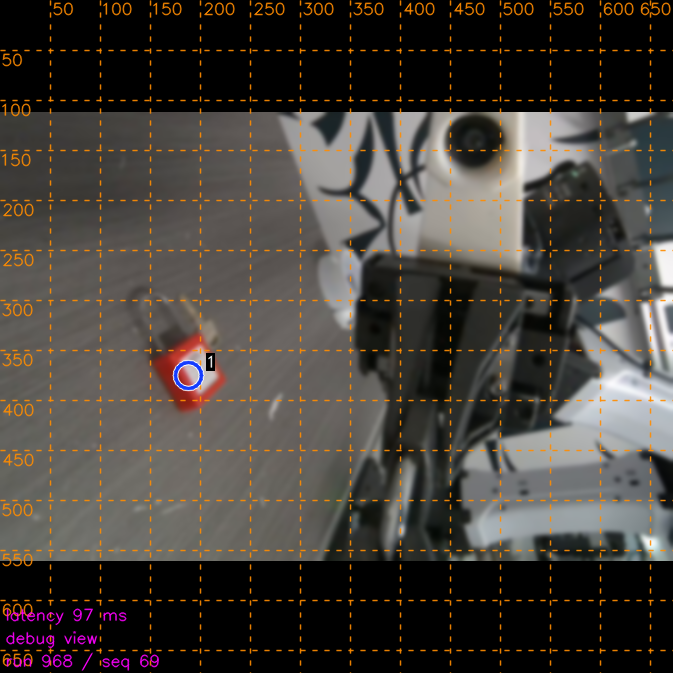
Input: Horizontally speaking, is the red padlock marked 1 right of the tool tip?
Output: nope
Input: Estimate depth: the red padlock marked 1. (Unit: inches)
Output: 12.4
